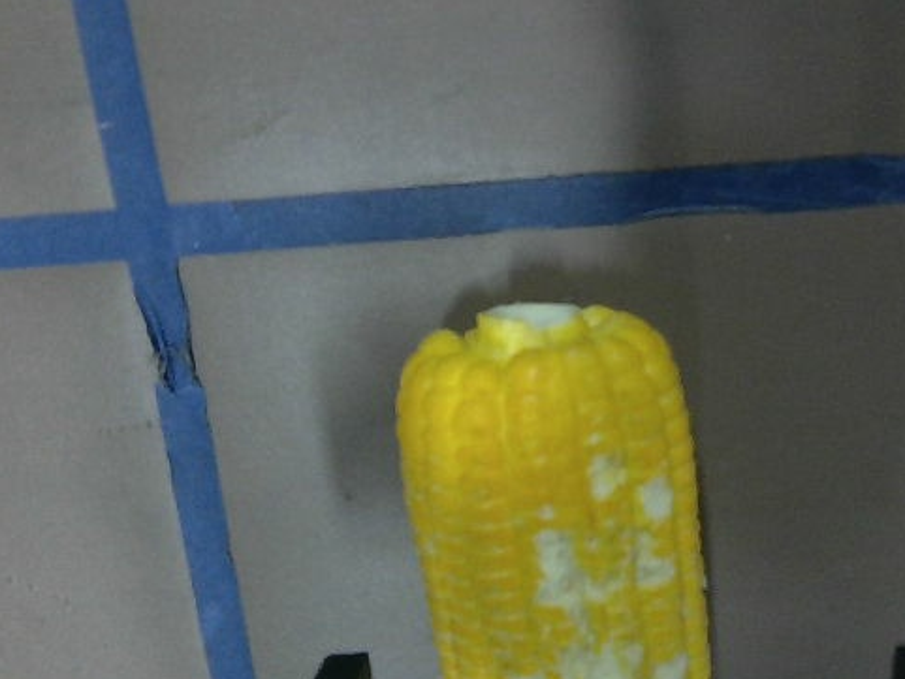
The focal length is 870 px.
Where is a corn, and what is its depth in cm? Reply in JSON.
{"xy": [546, 437], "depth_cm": 13.3}
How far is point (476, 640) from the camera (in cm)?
14.3
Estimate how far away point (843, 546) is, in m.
0.189
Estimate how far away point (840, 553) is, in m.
0.190
